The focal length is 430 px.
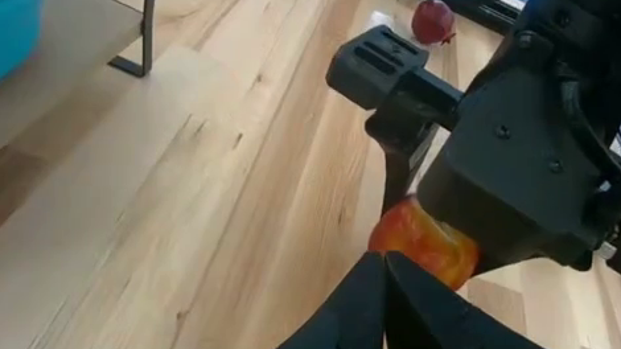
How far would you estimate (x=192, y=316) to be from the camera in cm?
21.9

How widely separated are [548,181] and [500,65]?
5.4 centimetres

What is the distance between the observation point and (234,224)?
26.3 cm

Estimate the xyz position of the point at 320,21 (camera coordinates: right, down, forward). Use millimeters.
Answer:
(11, -159, 456)

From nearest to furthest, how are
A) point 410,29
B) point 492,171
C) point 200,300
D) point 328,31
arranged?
1. point 492,171
2. point 200,300
3. point 328,31
4. point 410,29

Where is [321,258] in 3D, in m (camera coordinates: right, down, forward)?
(0.007, 0.052, 0.265)

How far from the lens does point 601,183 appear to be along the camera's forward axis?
0.141 metres

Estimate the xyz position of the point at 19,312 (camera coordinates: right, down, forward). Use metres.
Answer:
(-0.130, 0.062, 0.199)

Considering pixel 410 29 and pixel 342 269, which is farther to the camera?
pixel 410 29

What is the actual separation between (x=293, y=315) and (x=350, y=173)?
123 mm

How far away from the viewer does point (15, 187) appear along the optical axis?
0.238 meters

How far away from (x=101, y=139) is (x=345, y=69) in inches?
6.46

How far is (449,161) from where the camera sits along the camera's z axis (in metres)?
0.136

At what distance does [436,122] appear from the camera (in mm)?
201

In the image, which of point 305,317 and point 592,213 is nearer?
point 592,213

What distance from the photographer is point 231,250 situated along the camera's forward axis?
9.85 inches

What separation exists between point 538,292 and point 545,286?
11mm

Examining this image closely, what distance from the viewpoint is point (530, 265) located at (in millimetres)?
315

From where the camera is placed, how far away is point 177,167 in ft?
0.914

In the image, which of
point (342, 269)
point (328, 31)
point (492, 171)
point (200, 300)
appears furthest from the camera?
point (328, 31)

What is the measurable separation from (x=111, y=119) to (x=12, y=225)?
3.55 inches

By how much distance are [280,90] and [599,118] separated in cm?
25.0

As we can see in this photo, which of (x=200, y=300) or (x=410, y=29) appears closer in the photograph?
(x=200, y=300)
